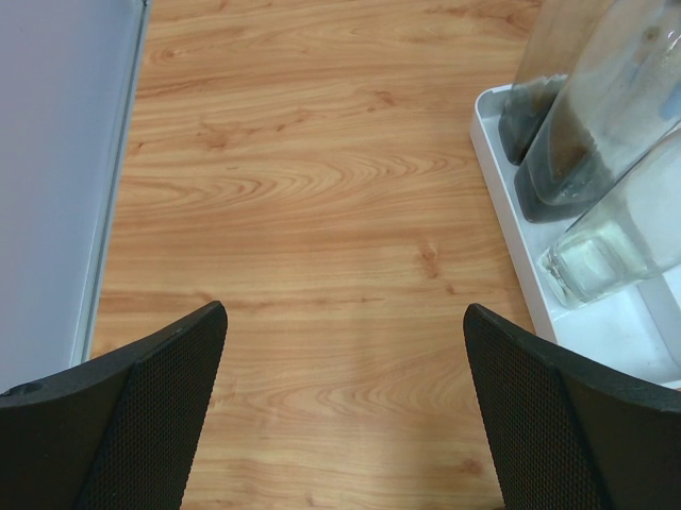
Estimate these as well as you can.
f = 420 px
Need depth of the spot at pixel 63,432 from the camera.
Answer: about 2.5 in
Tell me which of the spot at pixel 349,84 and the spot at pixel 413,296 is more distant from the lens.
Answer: the spot at pixel 349,84
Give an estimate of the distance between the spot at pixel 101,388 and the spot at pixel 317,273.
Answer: about 12.1 in
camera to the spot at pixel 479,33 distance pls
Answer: about 17.2 in
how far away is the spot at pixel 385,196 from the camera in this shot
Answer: about 15.6 in
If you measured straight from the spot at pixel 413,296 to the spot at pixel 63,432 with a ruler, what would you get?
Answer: about 12.5 in
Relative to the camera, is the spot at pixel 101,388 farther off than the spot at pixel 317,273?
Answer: nope
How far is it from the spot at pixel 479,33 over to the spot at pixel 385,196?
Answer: about 8.3 in
